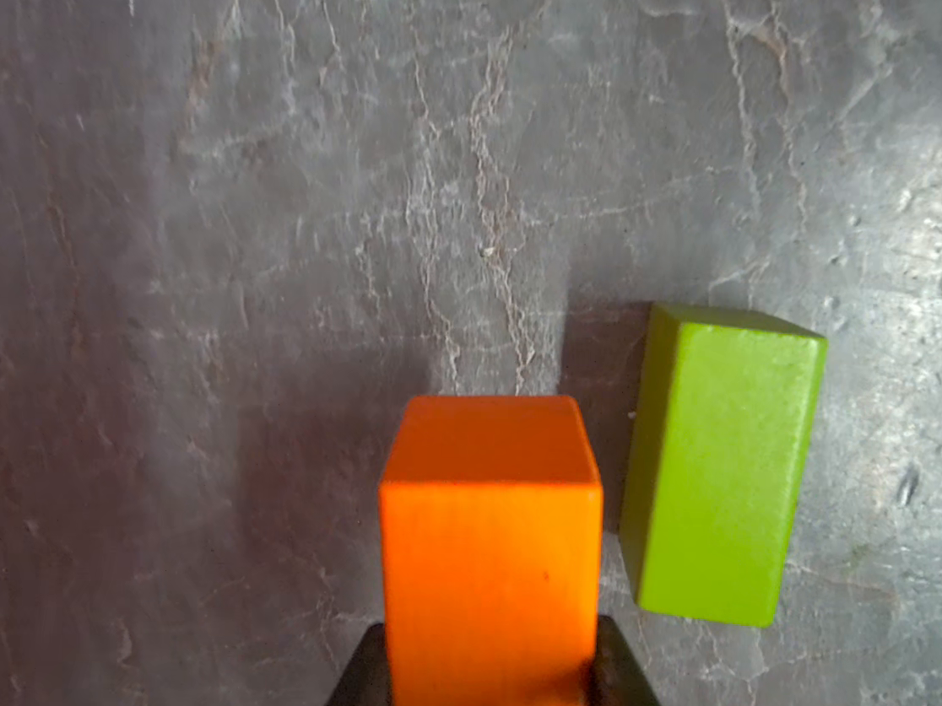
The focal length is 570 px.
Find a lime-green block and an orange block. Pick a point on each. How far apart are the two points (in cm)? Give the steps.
Lime-green block: pixel (733, 367), depth ≈ 11.4 cm
Orange block: pixel (491, 483), depth ≈ 7.4 cm
Offset across the image ≈ 5.0 cm
Depth offset = 11.4 − 7.4 = 4.0 cm
Distance = √(offset across the image² + depth offset²) = √(5.0² + 4.0²) = 6.4 cm
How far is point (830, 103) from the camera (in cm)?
13.1
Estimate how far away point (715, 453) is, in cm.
11.7
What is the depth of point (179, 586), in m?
0.169
